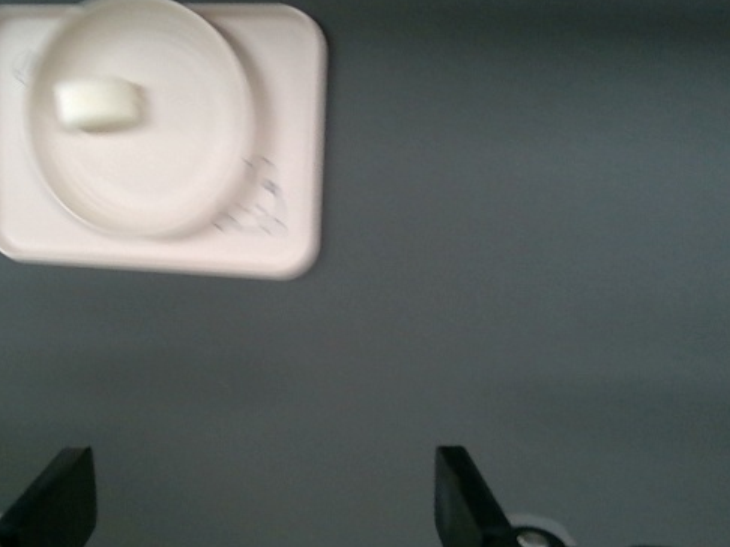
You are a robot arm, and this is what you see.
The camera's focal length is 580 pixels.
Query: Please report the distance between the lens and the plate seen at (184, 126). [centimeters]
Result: 50.0 centimeters
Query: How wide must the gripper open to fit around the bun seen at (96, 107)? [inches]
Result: 1.7 inches
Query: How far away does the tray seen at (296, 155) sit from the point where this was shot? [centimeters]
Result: 49.0 centimeters
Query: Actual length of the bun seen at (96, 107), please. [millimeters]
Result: 73 millimeters
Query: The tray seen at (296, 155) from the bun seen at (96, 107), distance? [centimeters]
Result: 17.2 centimeters
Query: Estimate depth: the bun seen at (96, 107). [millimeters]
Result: 484 millimeters
